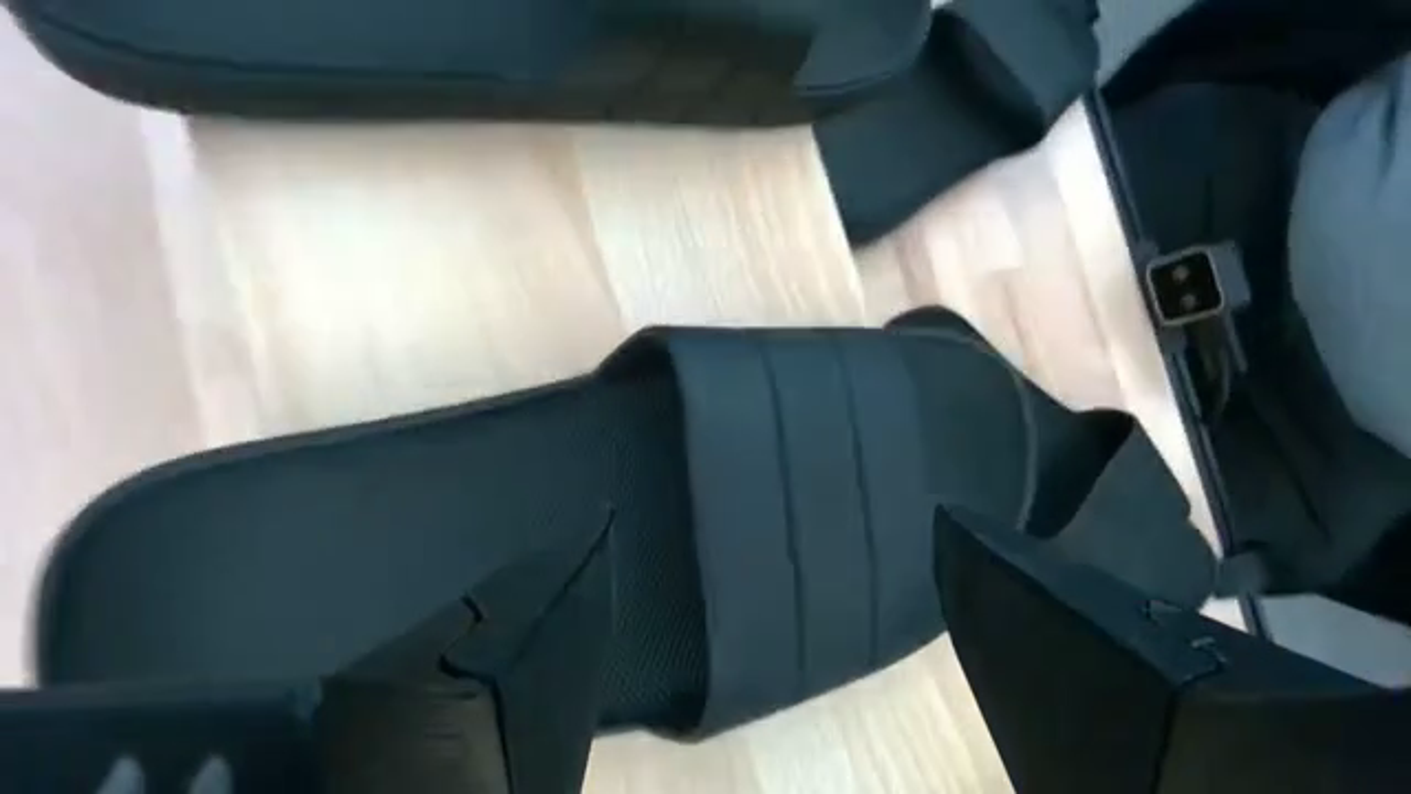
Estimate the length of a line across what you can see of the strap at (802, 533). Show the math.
Real size ~ 9.2 cm
Endpoints: (778, 331), (822, 688)
Size in pixels = sqrt((822 - 778)**2 + (688 - 331)**2) = 360 px
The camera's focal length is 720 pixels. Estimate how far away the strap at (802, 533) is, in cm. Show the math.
Distance from the camera = focal length * real size / size in pixels = 720 * 9.2 / 360 = 18.4 cm
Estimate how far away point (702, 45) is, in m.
0.207
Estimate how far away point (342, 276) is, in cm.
20.4
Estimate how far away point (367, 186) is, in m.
0.209
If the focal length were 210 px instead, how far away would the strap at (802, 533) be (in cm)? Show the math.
Distance from the camera = focal length * real size / size in pixels = 210 * 9.2 / 360 = 5.4 cm
